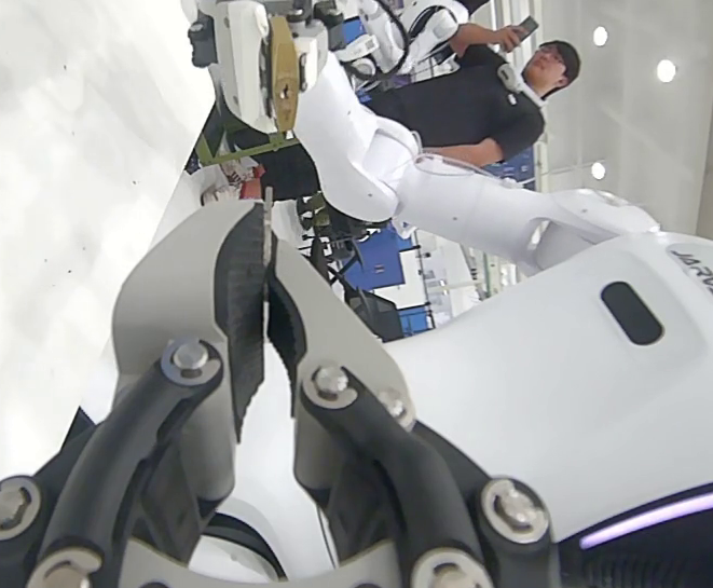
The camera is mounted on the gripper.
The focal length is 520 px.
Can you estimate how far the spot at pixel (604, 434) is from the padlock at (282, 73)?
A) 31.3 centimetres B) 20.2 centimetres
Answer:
A)
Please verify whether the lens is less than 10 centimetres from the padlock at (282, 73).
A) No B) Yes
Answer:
A)
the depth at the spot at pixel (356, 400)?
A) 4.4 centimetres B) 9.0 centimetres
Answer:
B)
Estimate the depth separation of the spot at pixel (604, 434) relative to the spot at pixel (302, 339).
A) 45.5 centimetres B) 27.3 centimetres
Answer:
B)
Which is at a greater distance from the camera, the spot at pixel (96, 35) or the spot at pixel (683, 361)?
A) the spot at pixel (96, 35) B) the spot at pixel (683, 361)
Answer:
A)
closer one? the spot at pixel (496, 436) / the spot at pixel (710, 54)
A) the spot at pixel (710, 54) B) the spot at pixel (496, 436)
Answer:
B)
